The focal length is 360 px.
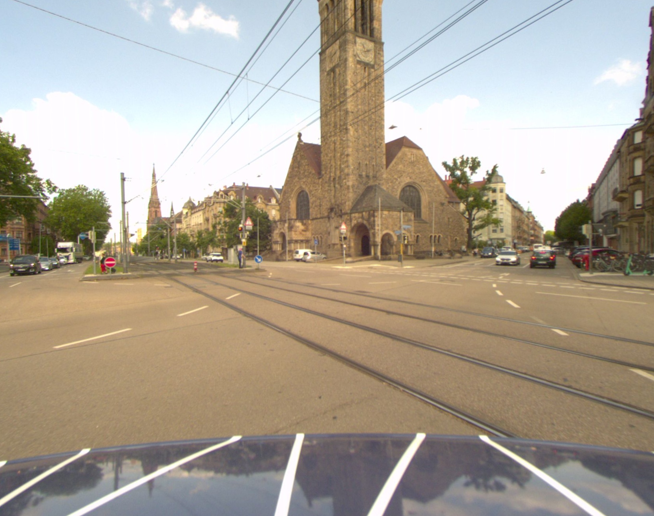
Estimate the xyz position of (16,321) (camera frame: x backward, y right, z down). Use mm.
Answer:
(-8779, -8196, 1664)

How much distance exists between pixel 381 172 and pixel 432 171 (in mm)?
13075

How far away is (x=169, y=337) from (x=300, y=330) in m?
2.73

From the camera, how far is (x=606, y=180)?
3082 inches

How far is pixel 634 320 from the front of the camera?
973 centimetres

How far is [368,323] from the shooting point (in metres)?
8.74

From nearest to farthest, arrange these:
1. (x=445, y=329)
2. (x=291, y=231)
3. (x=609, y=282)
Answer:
(x=445, y=329) < (x=609, y=282) < (x=291, y=231)

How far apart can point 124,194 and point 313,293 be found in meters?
18.8

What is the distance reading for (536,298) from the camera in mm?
14213

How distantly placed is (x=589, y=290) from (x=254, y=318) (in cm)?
1616

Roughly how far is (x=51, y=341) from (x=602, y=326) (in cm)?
1185

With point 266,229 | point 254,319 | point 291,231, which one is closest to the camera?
point 254,319

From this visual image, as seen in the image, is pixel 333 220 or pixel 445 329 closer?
pixel 445 329

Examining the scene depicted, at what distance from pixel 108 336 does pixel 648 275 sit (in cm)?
2504

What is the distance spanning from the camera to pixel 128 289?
15.4 metres

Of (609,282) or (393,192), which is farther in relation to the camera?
(393,192)

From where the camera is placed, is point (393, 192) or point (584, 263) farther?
point (393, 192)

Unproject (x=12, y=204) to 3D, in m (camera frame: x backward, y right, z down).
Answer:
(-40.73, -38.60, -6.55)

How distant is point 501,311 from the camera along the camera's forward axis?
10.8 metres

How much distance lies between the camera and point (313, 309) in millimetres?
9965

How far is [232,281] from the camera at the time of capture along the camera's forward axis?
18.7 m

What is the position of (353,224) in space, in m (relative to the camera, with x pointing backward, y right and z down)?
(-50.31, 3.41, -4.65)

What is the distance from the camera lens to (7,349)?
19.9 ft
